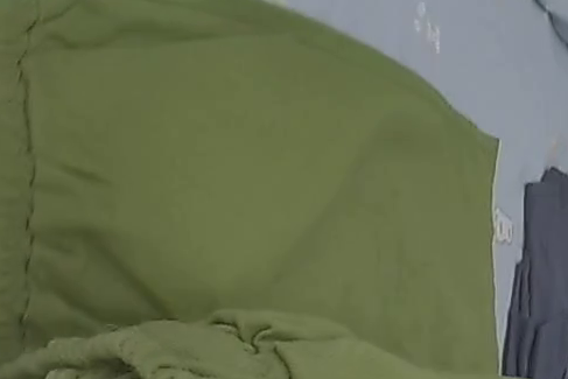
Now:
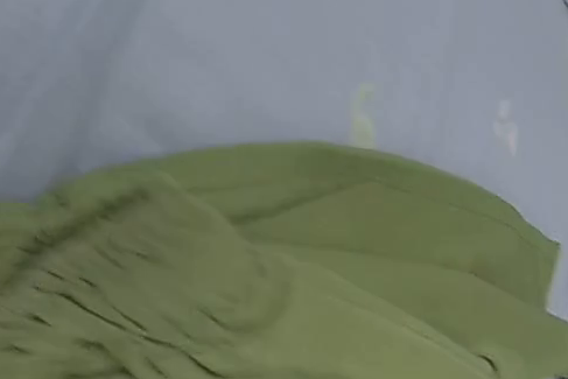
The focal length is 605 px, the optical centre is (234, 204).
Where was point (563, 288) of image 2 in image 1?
[511, 186]
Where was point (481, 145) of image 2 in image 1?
[399, 34]
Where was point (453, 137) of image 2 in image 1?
[367, 20]
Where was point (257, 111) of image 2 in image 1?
out of view
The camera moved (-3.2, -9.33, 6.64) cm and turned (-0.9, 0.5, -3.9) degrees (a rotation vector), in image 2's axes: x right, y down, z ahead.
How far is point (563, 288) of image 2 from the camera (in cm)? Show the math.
Match in image 1: (511, 186)
Lens distortion: too large to triangulate
Depth by eye ≈ 55.1 cm
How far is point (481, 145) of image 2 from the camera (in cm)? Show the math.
Match in image 1: (399, 34)
Lens distortion: too large to triangulate
Depth by eye ≈ 39.4 cm
